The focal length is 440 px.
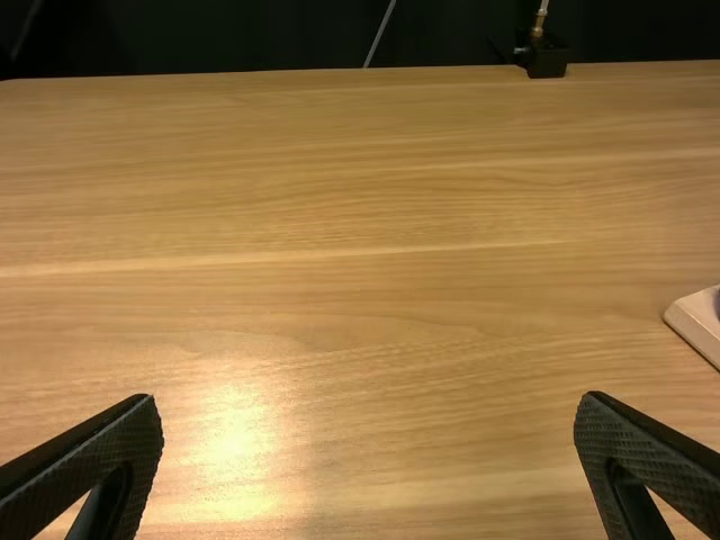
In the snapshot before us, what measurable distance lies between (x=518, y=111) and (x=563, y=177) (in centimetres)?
12.9

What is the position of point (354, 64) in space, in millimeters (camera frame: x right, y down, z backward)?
(-12, -283, -609)

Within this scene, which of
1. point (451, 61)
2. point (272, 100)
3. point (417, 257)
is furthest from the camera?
point (451, 61)

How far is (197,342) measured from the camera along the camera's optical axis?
25.4cm

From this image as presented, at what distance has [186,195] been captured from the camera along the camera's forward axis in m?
0.36

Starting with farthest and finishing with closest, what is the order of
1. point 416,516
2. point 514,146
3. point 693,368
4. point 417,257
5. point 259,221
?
point 514,146 → point 259,221 → point 417,257 → point 693,368 → point 416,516

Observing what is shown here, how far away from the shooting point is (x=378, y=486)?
197mm

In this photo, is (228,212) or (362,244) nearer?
(362,244)

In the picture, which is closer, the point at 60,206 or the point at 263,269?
the point at 263,269

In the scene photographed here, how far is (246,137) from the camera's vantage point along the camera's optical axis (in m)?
0.43

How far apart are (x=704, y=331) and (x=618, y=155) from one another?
0.740 ft

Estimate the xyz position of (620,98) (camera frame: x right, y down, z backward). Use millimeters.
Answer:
(296, -196, -502)

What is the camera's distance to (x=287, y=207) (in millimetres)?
348

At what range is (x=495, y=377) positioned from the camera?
238 mm

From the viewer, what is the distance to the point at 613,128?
1.474 ft

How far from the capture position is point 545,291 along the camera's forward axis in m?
0.28

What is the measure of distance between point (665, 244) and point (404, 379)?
22.7 centimetres

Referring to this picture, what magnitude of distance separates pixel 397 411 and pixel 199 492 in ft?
0.33

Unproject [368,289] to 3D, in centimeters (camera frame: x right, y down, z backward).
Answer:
(0.3, 1.4, -28.5)

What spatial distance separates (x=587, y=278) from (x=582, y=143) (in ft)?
0.64

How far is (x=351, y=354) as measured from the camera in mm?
249

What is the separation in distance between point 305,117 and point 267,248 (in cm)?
20.6

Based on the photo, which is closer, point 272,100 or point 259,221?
point 259,221
